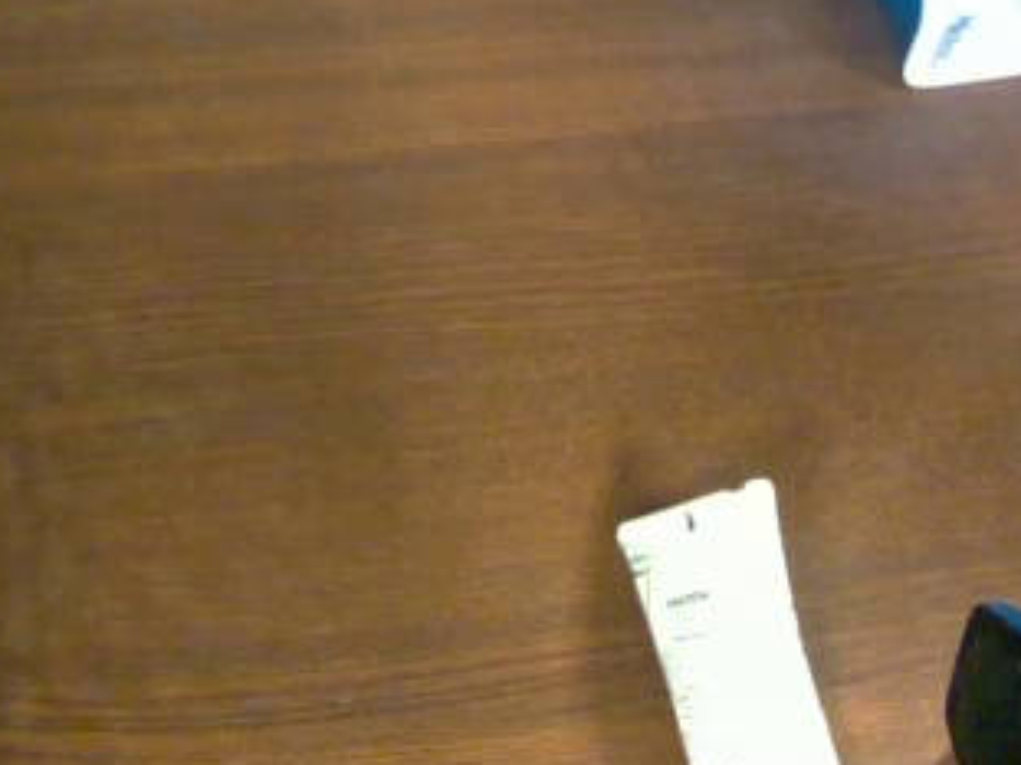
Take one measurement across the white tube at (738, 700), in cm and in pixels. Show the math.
Real size ≈ 5.6 cm
Edge pixels: (677, 716), (813, 681)
Size in the image = √((813 − 677)² + (716 − 681)²) = 140 px
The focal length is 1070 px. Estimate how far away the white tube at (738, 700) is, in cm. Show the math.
Depth = focal length × real size / size in the image = 1070 × 5.6 / 140 = 42.8 cm
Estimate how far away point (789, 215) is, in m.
0.530
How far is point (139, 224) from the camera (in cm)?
54.5
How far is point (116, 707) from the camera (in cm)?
45.1
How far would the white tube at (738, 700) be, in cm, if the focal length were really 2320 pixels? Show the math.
Depth = focal length × real size / size in the image = 2320 × 5.6 / 140 = 92.8 cm
